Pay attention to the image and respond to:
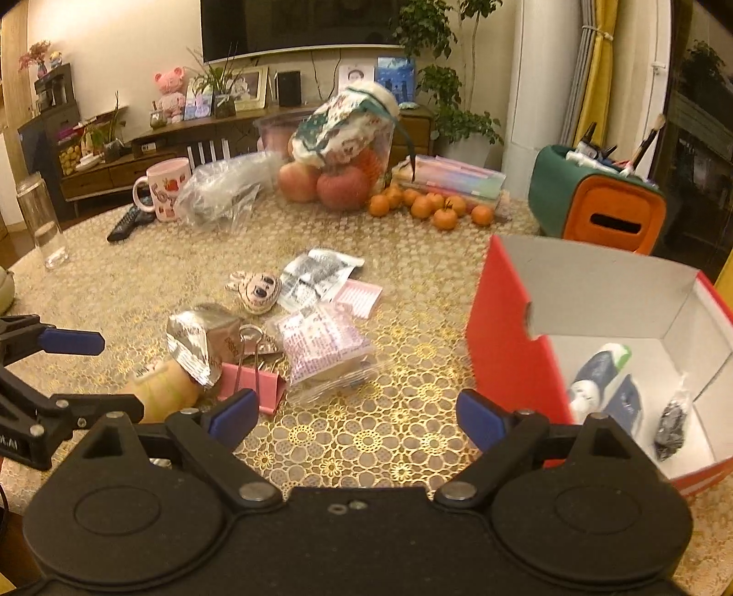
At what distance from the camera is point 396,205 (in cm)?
51.9

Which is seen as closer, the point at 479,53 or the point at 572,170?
the point at 572,170

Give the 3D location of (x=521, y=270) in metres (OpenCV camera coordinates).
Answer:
(0.140, -0.037, 0.270)

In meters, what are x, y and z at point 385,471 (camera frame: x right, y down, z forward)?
(0.018, 0.110, 0.220)

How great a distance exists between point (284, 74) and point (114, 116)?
121.2cm

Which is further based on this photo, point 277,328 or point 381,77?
point 381,77

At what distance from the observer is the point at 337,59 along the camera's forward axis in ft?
4.894

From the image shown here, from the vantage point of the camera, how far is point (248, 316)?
0.340 meters

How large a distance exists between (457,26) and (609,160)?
4.600ft

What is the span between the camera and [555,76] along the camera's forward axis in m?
1.052

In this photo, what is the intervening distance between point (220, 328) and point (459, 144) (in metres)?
1.554

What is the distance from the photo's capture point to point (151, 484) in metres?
0.049

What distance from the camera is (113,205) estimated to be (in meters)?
1.753

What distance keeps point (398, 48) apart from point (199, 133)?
118.5cm

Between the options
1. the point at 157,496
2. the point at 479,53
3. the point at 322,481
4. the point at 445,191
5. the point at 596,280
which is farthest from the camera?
the point at 479,53

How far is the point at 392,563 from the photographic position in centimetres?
3.9

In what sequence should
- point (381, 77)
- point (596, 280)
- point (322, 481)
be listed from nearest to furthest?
1. point (322, 481)
2. point (596, 280)
3. point (381, 77)

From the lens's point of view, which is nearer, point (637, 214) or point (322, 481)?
point (322, 481)

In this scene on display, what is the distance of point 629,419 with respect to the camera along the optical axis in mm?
193

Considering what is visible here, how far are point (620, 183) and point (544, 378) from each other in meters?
0.353

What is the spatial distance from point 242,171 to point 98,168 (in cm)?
196.9

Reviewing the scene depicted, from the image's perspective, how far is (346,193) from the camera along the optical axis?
0.489 m

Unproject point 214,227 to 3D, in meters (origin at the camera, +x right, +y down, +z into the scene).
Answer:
(-0.223, -0.132, 0.482)
